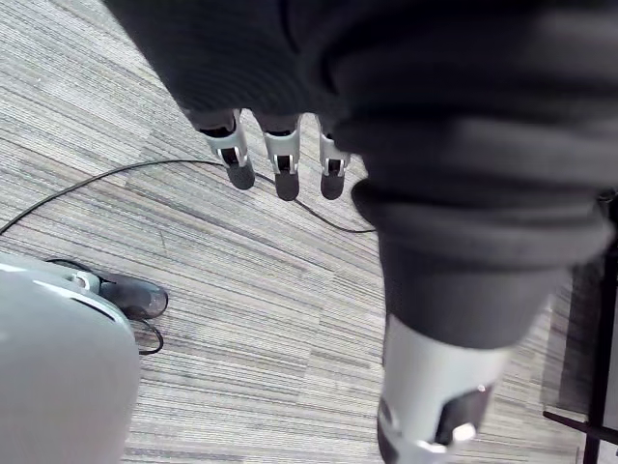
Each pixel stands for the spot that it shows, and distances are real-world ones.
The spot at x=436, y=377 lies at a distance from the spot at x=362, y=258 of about 74.1 cm.
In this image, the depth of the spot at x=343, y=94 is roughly 6.6 cm.
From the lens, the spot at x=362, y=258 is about 80.1 cm away.
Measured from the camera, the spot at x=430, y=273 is 6.3 cm away.
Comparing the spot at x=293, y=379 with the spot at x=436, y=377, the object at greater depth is the spot at x=293, y=379.
